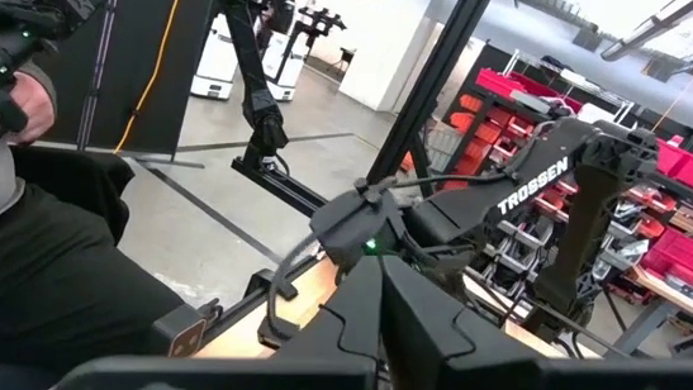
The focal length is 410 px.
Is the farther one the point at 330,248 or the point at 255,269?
the point at 255,269

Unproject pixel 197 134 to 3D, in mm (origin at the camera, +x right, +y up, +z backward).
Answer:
(-1079, 433, -2933)

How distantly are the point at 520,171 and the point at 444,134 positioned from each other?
7.379ft

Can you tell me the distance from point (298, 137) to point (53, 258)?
3.19 m

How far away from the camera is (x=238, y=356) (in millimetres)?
403

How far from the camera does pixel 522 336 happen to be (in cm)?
66.9

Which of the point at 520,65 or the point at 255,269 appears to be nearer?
the point at 255,269

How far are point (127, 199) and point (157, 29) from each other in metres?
0.84

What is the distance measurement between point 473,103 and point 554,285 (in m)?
1.98

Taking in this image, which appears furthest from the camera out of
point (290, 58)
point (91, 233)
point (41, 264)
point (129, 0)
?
point (290, 58)

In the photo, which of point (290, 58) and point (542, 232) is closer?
point (542, 232)

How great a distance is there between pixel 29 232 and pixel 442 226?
61.7 centimetres

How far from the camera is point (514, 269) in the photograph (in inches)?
81.46

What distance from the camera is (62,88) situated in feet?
5.93

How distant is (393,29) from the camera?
4983 mm

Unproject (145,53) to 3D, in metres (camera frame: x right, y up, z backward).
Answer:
(-0.995, 0.697, -1.998)

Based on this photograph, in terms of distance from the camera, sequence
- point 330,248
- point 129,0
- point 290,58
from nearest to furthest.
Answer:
point 330,248 → point 129,0 → point 290,58

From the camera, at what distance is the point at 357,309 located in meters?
0.07

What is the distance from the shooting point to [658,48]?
399.0cm

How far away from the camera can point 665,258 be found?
1.98 meters

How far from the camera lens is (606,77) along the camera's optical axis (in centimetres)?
421.8

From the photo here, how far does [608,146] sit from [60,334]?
78.4cm

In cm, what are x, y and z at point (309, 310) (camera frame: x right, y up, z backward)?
(-4.7, -14.7, -51.6)
